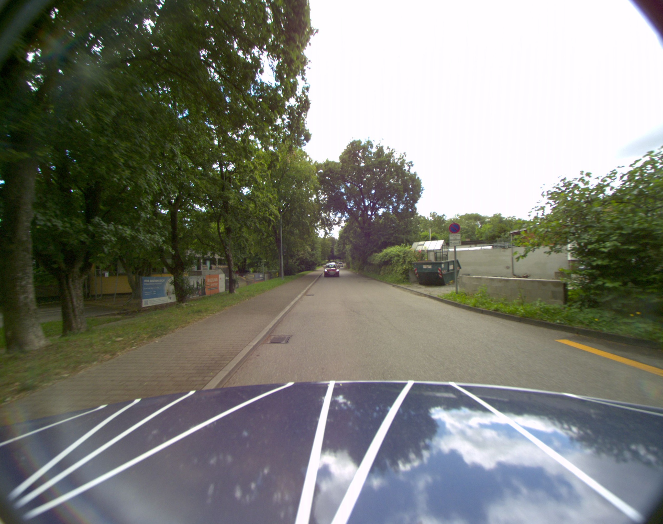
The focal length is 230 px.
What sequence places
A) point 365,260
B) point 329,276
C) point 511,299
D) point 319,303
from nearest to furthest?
point 511,299 < point 319,303 < point 329,276 < point 365,260

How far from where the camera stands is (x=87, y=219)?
221 inches

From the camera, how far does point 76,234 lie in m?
4.88

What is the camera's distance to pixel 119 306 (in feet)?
46.1

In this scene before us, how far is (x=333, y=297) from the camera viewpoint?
11.7 meters

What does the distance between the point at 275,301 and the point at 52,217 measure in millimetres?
6774

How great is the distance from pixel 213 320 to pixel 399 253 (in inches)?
557

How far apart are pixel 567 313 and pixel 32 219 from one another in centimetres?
1118

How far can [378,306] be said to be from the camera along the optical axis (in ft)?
29.4

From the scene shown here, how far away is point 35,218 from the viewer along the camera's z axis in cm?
417

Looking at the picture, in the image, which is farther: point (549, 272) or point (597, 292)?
point (549, 272)

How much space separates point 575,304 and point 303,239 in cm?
2473

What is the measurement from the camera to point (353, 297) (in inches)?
454

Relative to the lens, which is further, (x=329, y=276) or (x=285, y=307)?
(x=329, y=276)

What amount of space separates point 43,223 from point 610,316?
11060mm

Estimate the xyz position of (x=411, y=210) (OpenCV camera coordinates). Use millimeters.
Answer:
(11288, -7649, 33299)

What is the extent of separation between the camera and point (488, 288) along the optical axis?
25.4ft

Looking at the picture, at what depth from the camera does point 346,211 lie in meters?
38.6

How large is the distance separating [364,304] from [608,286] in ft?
21.2

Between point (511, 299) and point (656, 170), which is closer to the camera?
point (656, 170)

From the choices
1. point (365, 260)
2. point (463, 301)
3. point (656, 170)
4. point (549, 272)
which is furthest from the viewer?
point (365, 260)

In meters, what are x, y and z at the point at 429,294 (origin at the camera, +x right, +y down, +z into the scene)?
(4.65, 1.44, 11.16)

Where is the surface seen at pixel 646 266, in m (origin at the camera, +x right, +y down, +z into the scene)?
(6.34, 0.04, 4.71)
